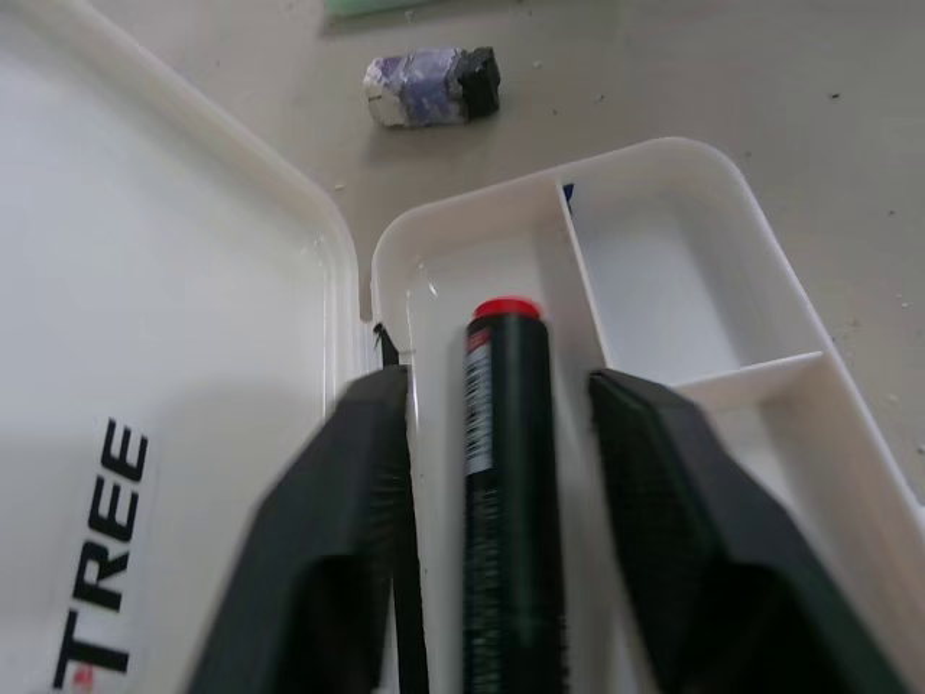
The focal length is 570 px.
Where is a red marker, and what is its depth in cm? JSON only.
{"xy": [510, 477], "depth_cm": 11.2}
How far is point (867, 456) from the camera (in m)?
0.101
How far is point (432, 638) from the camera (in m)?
0.114
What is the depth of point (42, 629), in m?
0.078
